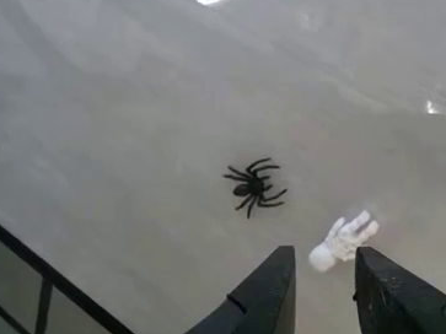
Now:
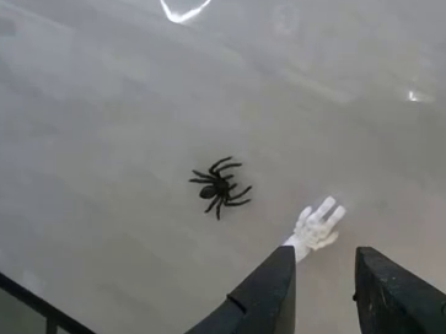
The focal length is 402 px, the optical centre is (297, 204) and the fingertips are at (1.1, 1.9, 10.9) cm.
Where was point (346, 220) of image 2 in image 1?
[377, 235]
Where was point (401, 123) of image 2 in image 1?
[426, 137]
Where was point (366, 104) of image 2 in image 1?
[394, 114]
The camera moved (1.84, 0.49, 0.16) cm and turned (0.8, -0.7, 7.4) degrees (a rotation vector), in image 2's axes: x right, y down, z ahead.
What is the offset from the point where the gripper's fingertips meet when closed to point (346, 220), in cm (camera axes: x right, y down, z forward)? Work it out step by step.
Same point in image 1: (377, 235)
Lens distortion: small
Without the rotation = (377, 235) rotated by (-0.8, 0.7, -7.4) degrees = (386, 230)
Shift in x = 386 - 346 = 40 px
Pixels from centre = 386 - 297 = 89 px
Depth = (focal length · move right - pixels from centre · move ahead) / shift = (402 · 1.84 - 89 · 0.16) / 40 = (739.68 - 14.24) / 40 = 725.44 / 40 = 18.1 cm
Right of the camera = (x - centre x) · depth / focal length = (346 - 297) · 18.1 / 402 = 2.2 cm
Down from the camera = (y - centre y) · depth / focal length = (220 - 204) · 18.1 / 402 = 0.7 cm
Offset = (right, down, depth) - fingertips = (2.2, 0.7, 18.1) - (1.1, 1.9, 10.9) = (1.1, -1.2, 7.2) cm
Between the fingers? no
